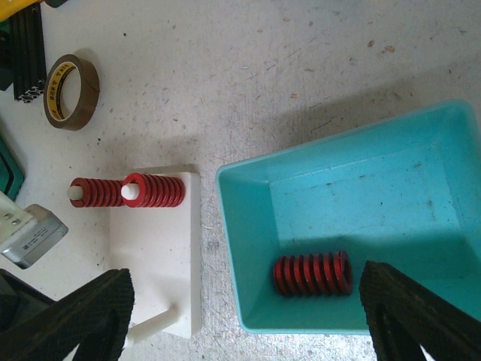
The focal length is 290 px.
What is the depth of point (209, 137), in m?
0.29
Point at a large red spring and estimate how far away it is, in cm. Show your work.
Location: (316, 274)
Endpoints: (273, 274), (351, 272)
Apparent size = √((351 − 273)² + (274 − 272)²) = 78 px
Real size ≈ 5.6 cm
Distance = focal length × real size / apparent size = 290 × 5.6 / 78 = 20.8 cm
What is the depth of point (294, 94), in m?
0.25
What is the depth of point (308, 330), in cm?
16.3
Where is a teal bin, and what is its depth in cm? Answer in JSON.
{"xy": [386, 191], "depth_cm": 20.9}
